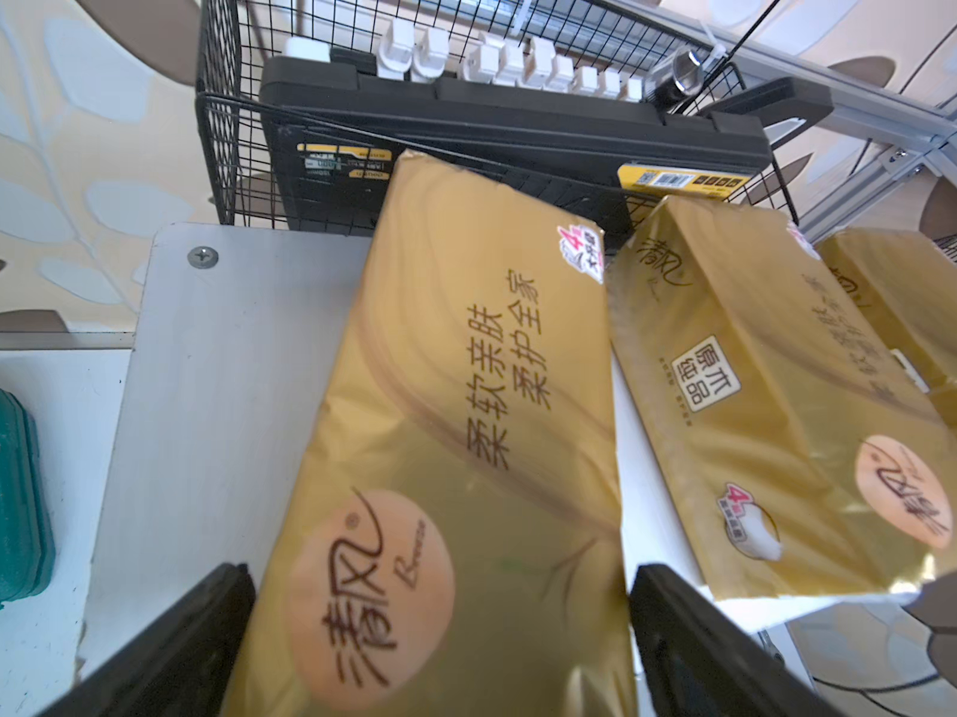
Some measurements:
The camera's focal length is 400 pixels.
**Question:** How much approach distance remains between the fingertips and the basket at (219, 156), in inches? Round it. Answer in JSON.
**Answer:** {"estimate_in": 5}

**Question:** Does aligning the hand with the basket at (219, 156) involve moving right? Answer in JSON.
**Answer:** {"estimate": false}

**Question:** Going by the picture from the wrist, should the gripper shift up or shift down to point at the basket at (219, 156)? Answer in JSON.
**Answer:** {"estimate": "up"}

